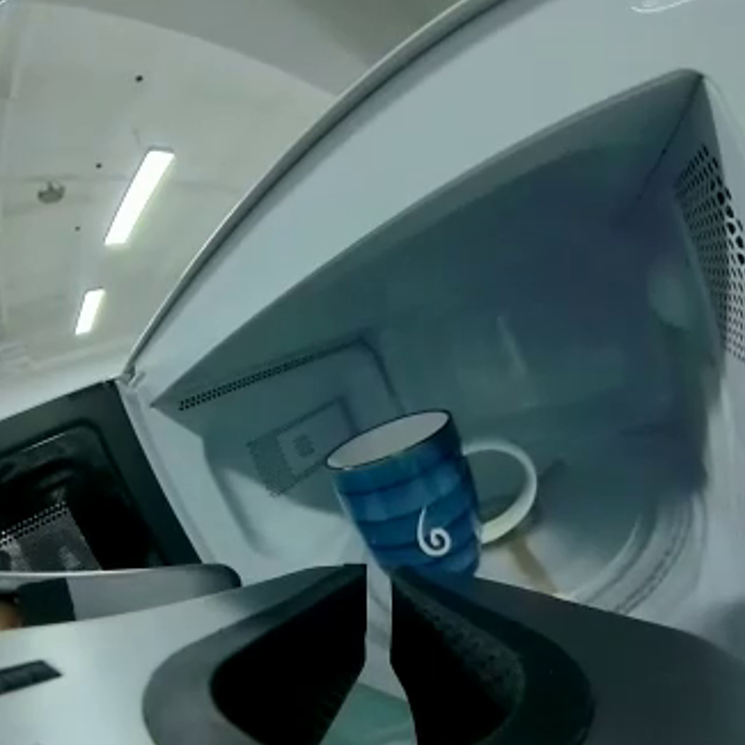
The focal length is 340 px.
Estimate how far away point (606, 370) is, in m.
0.280
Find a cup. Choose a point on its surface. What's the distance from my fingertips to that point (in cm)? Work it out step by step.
Where the fingertips would meet: at (362, 555), depth ~ 10.7 cm
Cup: at (420, 493), depth ~ 15.9 cm
Ahead = object depth - fingertip depth = 15.9 - 10.7 = 5.2 cm
Right of the fingertips ~ 2.4 cm
Down from the fingertips ~ -0.5 cm
Straight-line distance = sqrt(ahead**2 + right**2 + down**2) = sqrt(5.2**2 + 2.4**2 + (-0.5)**2) = 5.7 cm
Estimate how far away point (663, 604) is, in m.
0.110
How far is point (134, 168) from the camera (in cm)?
248.1
